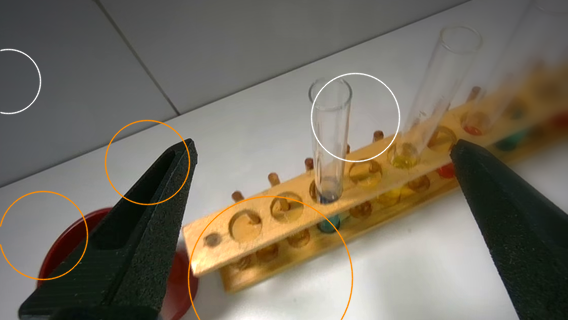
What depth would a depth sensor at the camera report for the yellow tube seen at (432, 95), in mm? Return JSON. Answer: {"estimate_mm": 169}
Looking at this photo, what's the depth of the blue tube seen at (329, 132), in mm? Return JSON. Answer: {"estimate_mm": 149}
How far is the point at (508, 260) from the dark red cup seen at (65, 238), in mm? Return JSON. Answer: {"estimate_mm": 265}
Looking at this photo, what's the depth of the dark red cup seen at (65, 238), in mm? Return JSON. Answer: {"estimate_mm": 238}
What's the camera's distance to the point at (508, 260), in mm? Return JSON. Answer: {"estimate_mm": 85}
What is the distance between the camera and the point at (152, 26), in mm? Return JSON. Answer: {"estimate_mm": 305}
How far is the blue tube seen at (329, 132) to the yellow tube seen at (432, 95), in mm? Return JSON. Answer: {"estimate_mm": 64}
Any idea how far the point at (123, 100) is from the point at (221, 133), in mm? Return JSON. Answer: {"estimate_mm": 107}
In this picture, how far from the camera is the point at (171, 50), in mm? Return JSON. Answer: {"estimate_mm": 330}
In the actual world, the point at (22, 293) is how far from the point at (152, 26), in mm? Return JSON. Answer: {"estimate_mm": 282}
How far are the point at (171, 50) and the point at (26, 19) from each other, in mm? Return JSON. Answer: {"estimate_mm": 112}
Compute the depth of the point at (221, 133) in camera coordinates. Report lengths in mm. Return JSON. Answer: {"estimate_mm": 374}
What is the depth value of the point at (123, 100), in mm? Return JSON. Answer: {"estimate_mm": 357}
